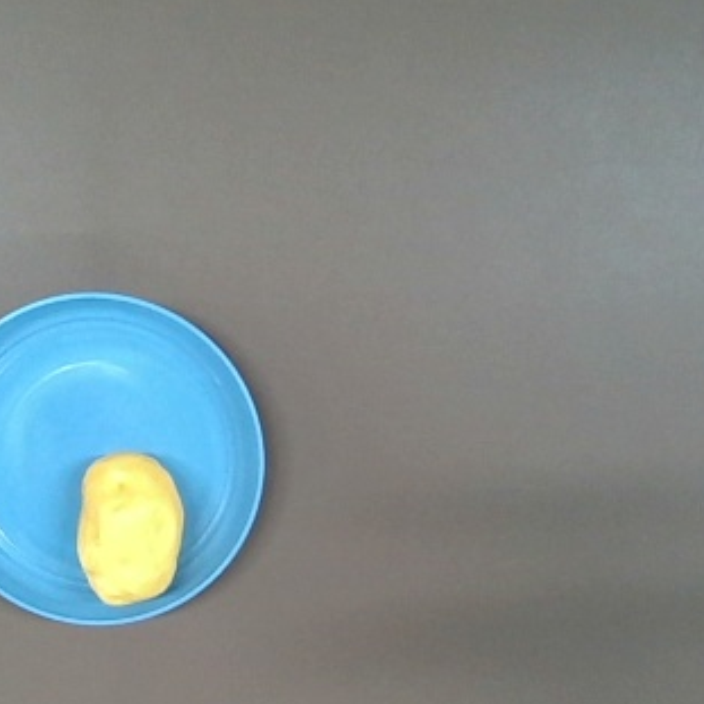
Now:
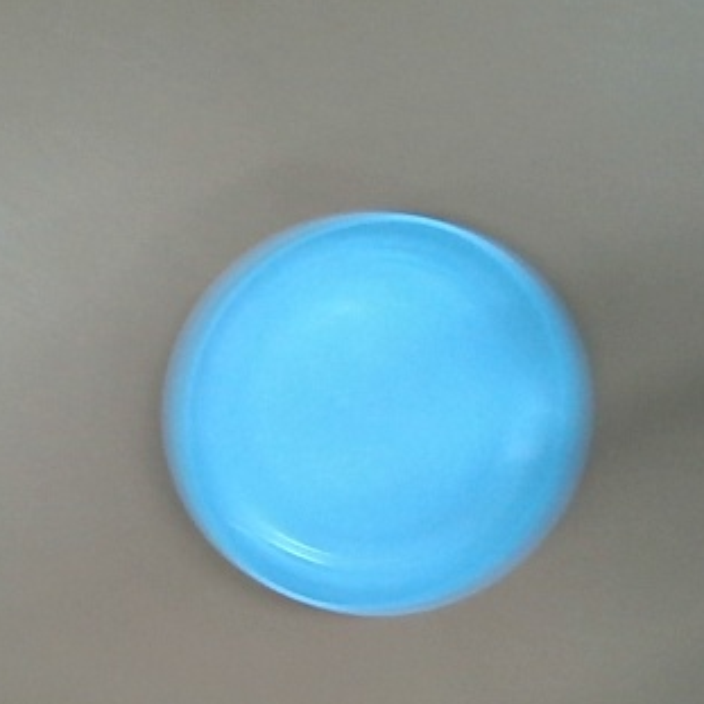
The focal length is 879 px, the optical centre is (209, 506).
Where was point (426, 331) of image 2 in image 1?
[162, 406]
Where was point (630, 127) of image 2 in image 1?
[358, 311]
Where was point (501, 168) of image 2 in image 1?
[257, 304]
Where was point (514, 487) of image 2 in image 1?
[191, 553]
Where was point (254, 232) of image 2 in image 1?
[55, 279]
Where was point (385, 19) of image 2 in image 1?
[206, 160]
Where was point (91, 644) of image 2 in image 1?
out of view
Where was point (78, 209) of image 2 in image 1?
out of view
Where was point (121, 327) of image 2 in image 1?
out of view
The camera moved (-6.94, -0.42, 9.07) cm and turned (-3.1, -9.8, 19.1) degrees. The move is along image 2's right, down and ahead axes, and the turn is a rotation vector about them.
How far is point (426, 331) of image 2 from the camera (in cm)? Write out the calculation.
Same point in image 1: (162, 406)
Lens distortion: small
Corrected for the turn = (162, 406) rotated by (3.1, 9.8, -19.1) degrees = (272, 354)
Parallax in x = 272 − 426 = -154 px
Pixels from centre = 272 − 209 = 63 px
Depth = (focal length × move right − pixels from centre × move ahead) / parallax = (879 × (-6.94) − 63 × 9.07) / (-154) = (-6100.26 − 571.41) / (-154) = -6671.67 / (-154) = 43.3 cm
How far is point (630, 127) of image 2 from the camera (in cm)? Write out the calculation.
Same point in image 1: (358, 311)
Lens distortion: small
Corrected for the turn = (358, 311) rotated by (3.1, 9.8, -19.1) degrees = (434, 187)
Parallax in x = 434 − 630 = -196 px
Pixels from centre = 434 − 209 = 225 px
Depth = (focal length × move right − pixels from centre × move ahead) / parallax = (879 × (-6.94) − 225 × 9.07) / (-196) = (-6100.26 − 2040.75) / (-196) = -8141.01 / (-196) = 41.5 cm
